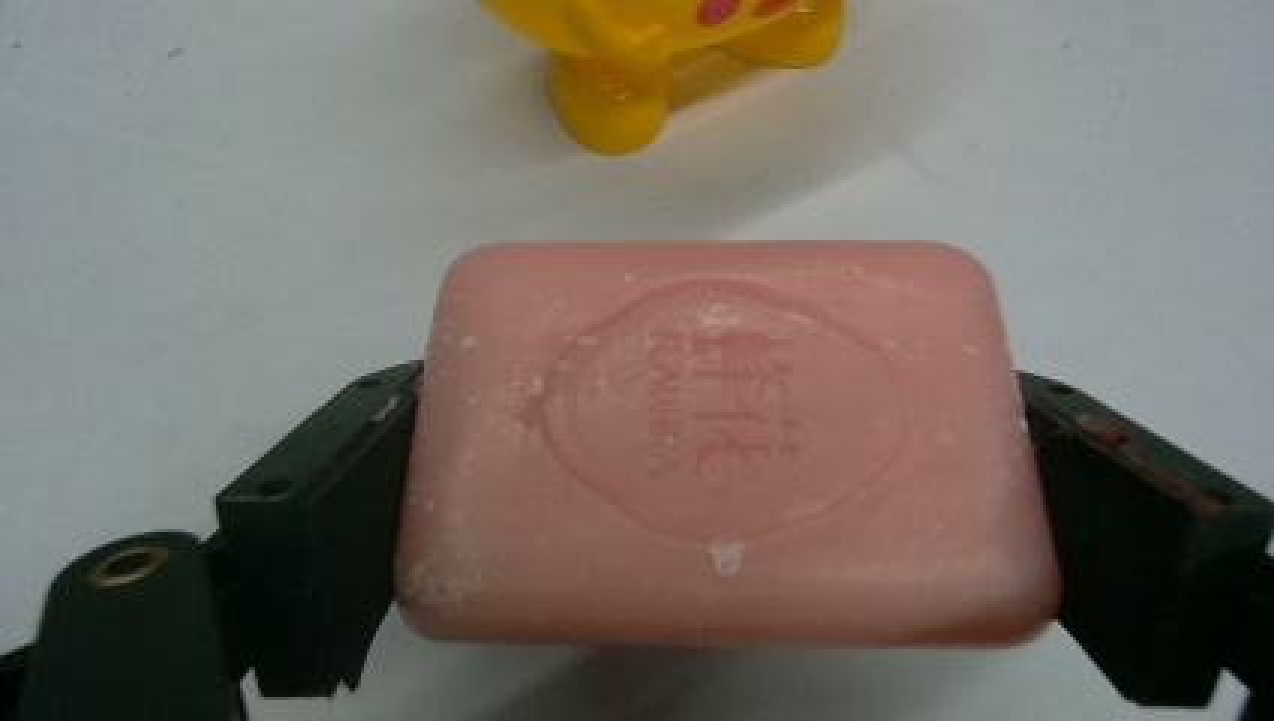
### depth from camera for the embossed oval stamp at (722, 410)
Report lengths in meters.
I'd estimate 0.076 meters.

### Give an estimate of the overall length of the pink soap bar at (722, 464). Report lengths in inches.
Maybe 2.9 inches.

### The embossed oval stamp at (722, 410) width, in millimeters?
Best guess: 37 millimeters.

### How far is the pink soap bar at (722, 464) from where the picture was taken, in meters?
I'd estimate 0.074 meters.

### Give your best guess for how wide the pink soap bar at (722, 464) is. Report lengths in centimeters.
Around 4.8 centimeters, I'd say.

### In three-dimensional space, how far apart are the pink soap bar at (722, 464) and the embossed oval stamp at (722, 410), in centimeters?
Roughly 0.6 centimeters in a straight line.

